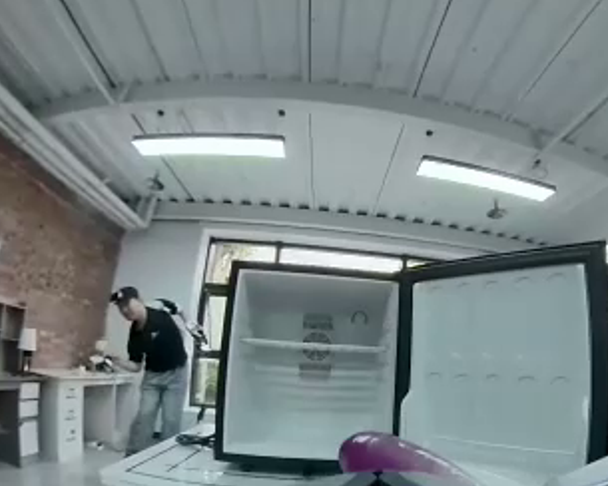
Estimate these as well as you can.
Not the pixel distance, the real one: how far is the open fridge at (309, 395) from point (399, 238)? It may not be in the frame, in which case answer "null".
Somewhere around 327 centimeters.
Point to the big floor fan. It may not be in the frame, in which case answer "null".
null
